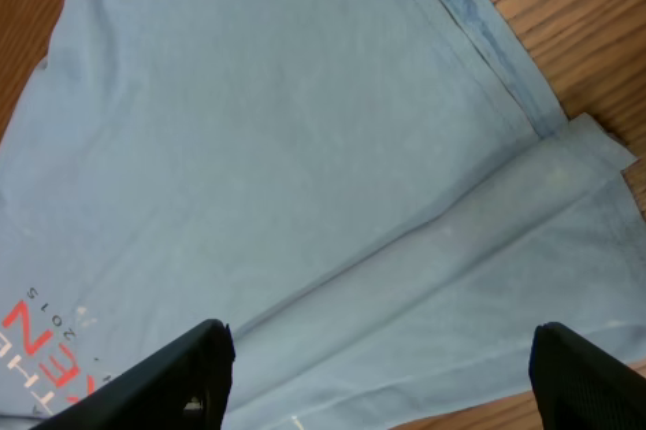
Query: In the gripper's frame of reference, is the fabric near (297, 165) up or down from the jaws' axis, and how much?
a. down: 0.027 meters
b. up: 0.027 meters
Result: a
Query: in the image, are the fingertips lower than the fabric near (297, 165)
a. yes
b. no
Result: a
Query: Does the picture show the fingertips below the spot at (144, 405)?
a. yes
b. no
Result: b
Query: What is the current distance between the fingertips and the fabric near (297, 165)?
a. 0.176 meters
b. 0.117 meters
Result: a
